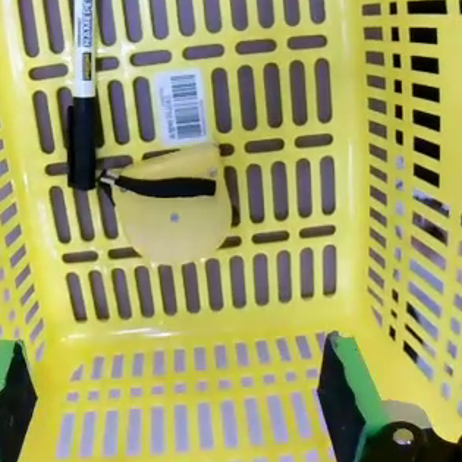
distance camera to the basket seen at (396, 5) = 21.2 centimetres
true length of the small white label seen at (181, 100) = 3.7 centimetres
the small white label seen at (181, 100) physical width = 2.5 centimetres
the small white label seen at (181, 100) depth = 27.6 centimetres
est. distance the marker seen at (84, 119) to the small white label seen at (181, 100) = 5.1 centimetres
